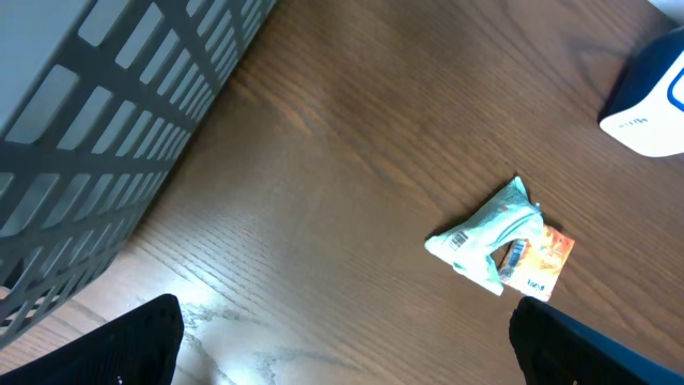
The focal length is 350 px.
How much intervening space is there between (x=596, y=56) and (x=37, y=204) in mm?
520

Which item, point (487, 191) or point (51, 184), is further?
point (487, 191)

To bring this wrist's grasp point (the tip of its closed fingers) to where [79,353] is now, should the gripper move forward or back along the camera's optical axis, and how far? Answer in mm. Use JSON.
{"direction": "back", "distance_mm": 32}

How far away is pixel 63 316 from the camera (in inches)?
12.41

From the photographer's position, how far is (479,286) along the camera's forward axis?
0.381m

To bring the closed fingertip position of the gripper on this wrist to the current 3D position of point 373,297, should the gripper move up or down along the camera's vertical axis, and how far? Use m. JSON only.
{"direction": "down", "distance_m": 0.075}

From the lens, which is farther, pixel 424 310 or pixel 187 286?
pixel 424 310

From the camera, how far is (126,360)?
2.94 inches

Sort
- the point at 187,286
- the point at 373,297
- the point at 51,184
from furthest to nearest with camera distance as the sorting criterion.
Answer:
the point at 373,297, the point at 187,286, the point at 51,184

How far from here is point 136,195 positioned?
9.75 inches

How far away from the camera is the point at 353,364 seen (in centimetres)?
35.9

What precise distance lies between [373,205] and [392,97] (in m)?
0.114

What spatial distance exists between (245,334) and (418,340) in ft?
0.592

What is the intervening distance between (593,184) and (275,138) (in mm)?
368

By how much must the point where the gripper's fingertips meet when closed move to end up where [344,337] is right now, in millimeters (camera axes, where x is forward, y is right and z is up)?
(262, 1, -115)

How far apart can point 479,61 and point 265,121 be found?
0.240 meters

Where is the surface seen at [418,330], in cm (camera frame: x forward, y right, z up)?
(37.0, 7.9, -14.7)

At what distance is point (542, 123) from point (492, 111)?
6.3 cm

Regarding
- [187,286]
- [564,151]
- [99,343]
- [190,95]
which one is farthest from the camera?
[564,151]

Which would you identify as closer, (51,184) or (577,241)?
(51,184)

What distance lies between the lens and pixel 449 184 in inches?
14.72

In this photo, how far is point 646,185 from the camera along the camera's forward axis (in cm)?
41.4

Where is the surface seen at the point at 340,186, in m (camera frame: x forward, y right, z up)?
(0.355, -0.004, 0.007)

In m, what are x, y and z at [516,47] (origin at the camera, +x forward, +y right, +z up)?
(0.385, 0.192, 0.163)

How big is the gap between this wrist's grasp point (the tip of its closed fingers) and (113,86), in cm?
12.3

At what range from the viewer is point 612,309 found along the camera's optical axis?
40.9 cm

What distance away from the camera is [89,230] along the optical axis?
0.654 ft
